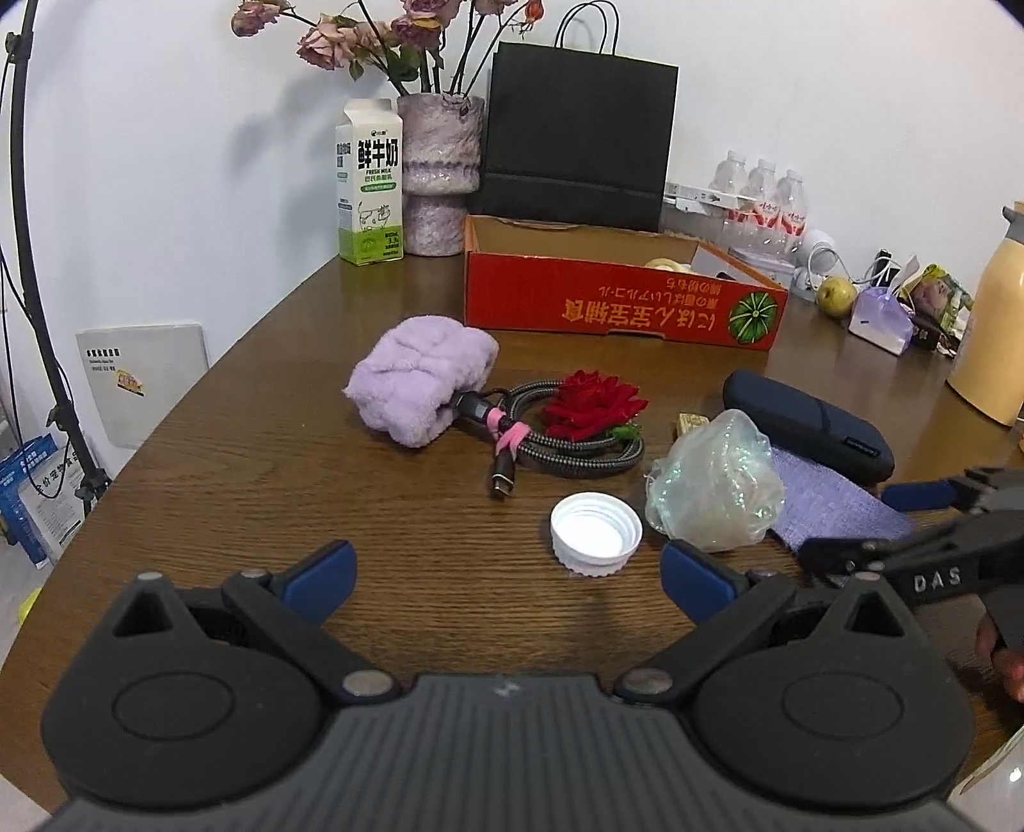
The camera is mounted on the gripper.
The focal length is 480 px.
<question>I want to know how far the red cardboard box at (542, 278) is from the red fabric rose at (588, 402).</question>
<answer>18.1 centimetres</answer>
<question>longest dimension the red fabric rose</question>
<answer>5.7 centimetres</answer>
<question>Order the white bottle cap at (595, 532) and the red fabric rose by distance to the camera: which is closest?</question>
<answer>the white bottle cap</answer>
